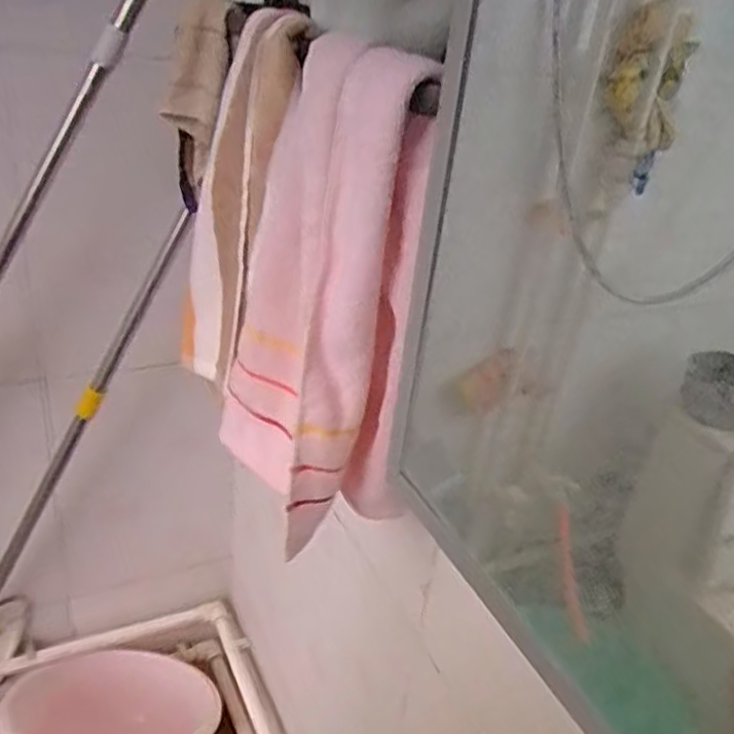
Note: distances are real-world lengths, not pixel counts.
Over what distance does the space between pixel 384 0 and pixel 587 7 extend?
30.82 inches

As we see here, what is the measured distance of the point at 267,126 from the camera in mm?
616

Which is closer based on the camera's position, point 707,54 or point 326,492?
point 326,492

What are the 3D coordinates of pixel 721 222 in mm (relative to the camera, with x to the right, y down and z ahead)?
(682, -278, 1396)

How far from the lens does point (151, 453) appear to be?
1.207m

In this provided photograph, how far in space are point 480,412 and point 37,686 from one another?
0.996 meters

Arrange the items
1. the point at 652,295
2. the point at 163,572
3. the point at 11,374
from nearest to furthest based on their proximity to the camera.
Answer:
the point at 11,374 < the point at 163,572 < the point at 652,295

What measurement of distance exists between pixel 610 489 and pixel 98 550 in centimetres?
115.6

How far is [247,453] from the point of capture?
657mm

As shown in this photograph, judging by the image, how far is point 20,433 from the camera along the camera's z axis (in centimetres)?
113.9

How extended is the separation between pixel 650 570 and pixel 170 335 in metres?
1.367

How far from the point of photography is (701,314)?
150.0 centimetres

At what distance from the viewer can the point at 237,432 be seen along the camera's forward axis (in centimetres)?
64.3

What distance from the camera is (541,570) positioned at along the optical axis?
1.734 m

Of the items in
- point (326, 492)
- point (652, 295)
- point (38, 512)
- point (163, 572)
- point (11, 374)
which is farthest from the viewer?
point (652, 295)

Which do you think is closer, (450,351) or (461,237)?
(461,237)

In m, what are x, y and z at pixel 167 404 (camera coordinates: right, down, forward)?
(-0.321, 0.060, 1.162)

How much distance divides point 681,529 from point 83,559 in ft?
4.425

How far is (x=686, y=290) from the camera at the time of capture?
1456 mm

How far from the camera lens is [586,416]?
164.0 centimetres

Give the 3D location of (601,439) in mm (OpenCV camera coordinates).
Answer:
(544, 168, 1678)

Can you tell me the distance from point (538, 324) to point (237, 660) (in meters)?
0.863

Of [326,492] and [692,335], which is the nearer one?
[326,492]
